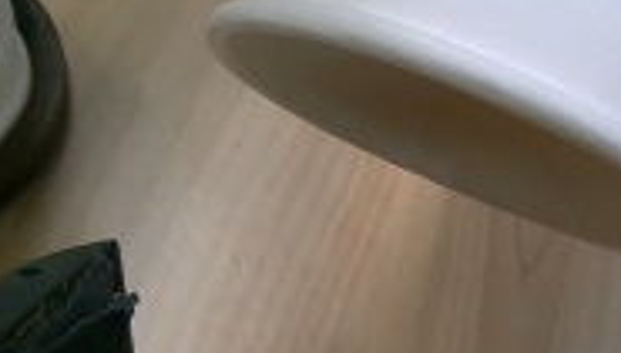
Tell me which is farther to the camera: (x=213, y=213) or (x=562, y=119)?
(x=213, y=213)

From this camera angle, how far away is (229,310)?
19.9cm

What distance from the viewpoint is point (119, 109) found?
23.2 cm

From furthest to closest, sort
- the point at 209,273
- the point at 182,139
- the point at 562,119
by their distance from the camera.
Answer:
the point at 182,139 → the point at 209,273 → the point at 562,119

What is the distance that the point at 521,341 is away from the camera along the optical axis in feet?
0.655

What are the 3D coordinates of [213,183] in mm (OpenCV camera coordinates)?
(-28, 2, 220)

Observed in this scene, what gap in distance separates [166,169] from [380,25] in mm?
164

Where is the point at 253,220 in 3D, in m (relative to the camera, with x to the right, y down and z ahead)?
(-0.016, 0.013, 0.215)

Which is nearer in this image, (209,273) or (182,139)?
(209,273)

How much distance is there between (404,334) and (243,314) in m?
0.044

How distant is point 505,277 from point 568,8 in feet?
0.511

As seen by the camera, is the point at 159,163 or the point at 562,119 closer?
the point at 562,119

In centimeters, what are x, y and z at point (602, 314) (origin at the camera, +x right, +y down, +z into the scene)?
(8.7, 4.1, 20.6)

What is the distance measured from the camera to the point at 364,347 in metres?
0.196

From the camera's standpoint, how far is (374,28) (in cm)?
6.5

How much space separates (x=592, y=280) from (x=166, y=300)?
4.91 inches

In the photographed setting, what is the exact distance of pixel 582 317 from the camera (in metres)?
0.205

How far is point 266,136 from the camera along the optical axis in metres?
0.231

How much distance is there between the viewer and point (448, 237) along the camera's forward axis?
21.7cm

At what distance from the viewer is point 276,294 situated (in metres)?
0.203

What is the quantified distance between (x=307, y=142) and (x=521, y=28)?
17.0 centimetres

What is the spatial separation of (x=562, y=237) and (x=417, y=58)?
0.174 meters

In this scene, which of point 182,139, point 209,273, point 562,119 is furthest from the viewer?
point 182,139
